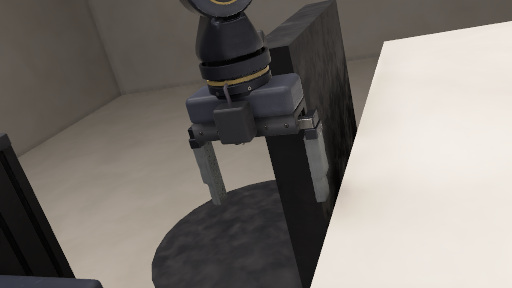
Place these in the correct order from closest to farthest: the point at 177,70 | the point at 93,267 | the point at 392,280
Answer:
the point at 392,280 < the point at 93,267 < the point at 177,70

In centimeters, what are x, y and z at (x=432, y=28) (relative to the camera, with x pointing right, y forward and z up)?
(152.5, 388.0, 99.8)

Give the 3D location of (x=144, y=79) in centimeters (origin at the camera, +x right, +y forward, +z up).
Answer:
(-125.4, 505.0, 72.5)

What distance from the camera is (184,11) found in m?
4.538

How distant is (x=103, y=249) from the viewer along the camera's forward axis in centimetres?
214.8

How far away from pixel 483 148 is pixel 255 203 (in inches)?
28.85

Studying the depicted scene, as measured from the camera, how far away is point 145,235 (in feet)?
7.136

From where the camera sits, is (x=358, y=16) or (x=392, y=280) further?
(x=358, y=16)

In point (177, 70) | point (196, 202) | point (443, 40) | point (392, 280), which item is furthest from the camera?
point (177, 70)

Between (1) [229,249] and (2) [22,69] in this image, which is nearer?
(1) [229,249]

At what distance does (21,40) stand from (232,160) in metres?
2.555

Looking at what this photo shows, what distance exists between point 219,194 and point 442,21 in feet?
12.675

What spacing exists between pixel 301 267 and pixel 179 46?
429.7 centimetres

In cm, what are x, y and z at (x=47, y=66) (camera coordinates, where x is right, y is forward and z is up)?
(-198.4, 427.5, 73.8)

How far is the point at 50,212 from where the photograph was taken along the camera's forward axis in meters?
2.686

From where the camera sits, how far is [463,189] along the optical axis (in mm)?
415

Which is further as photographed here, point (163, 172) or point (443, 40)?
point (163, 172)

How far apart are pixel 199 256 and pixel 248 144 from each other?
6.386ft

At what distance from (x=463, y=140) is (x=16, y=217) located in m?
0.523

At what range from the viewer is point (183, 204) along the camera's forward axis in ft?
7.794

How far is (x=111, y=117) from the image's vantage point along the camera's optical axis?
14.466ft

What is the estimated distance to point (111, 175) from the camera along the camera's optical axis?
9.842ft

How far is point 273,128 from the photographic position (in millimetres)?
431
